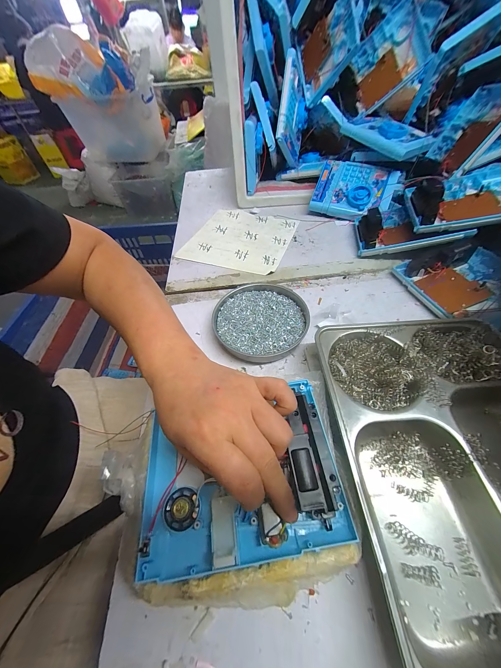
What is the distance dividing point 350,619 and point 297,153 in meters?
0.81

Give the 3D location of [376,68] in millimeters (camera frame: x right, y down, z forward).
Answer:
(274, -578, 497)

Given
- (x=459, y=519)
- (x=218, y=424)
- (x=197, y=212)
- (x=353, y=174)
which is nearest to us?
(x=218, y=424)

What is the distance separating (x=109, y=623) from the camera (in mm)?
175

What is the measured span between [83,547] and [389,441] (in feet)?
1.11

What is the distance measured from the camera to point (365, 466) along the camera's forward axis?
0.23 m

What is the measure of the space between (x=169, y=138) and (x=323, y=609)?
2.95 m

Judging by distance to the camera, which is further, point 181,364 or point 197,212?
point 197,212

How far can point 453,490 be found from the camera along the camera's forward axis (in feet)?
0.69

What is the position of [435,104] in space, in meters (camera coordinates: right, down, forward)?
(0.418, -0.517, 0.515)

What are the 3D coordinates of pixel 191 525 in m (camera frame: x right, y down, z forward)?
(-0.047, 0.153, 0.182)

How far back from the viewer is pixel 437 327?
28.7 centimetres

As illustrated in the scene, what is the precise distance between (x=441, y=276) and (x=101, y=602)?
23.02 inches

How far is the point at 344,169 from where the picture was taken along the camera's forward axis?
0.52m

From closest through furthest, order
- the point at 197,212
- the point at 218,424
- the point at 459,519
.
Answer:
the point at 218,424 → the point at 459,519 → the point at 197,212

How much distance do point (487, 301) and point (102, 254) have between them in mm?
520

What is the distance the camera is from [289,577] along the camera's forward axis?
0.16 meters

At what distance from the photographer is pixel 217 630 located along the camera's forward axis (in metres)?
0.17

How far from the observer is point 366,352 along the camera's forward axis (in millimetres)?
265

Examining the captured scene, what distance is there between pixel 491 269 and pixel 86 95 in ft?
7.90

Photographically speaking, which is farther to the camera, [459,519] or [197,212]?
[197,212]

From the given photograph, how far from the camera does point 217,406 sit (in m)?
0.16

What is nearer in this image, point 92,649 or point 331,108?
point 92,649
